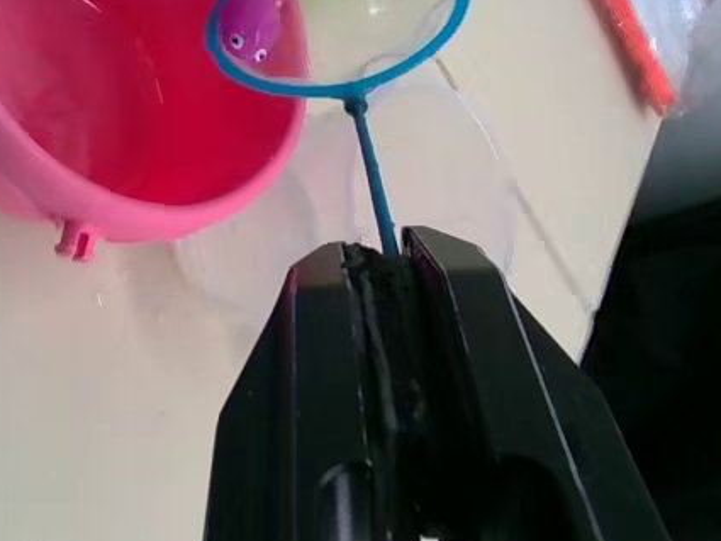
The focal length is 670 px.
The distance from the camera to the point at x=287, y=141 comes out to 19.7 centimeters.
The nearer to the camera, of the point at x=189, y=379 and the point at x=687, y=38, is the point at x=189, y=379.
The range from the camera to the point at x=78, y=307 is 23.7 centimeters.
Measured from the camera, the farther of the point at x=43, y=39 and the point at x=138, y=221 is the point at x=43, y=39.
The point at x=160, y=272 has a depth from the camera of 25.9 centimeters.
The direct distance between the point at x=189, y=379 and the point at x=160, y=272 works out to 4.5 centimeters.
